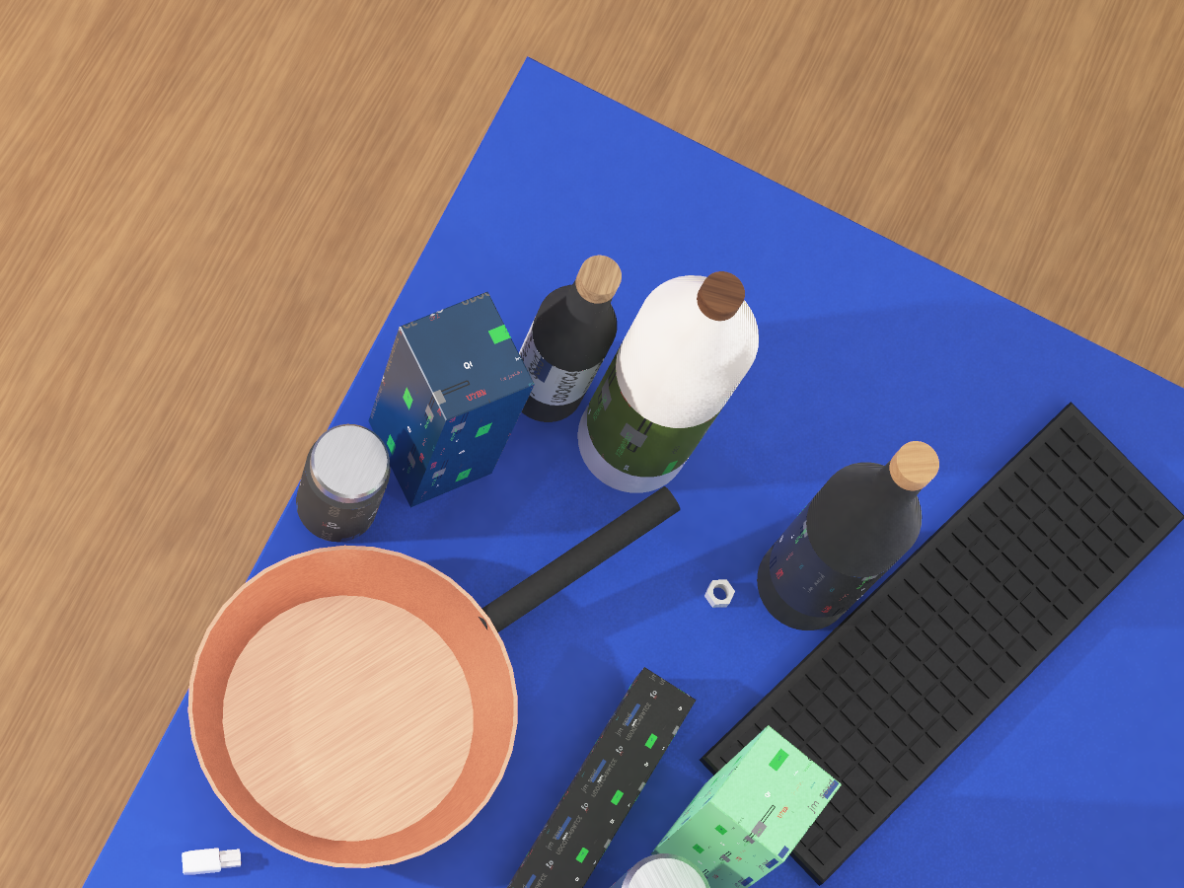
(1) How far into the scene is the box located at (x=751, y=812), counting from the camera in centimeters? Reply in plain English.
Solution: Approximately 186 cm.
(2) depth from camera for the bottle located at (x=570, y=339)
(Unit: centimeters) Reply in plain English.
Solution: About 199 cm.
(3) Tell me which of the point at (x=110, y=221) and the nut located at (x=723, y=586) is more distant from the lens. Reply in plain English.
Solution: The point at (x=110, y=221) is further away.
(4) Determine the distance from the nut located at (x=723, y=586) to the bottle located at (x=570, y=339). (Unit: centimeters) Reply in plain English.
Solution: Around 25 cm, point to point.
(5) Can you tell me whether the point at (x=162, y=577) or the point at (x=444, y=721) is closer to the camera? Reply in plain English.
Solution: The point at (x=444, y=721) is closer to the camera.
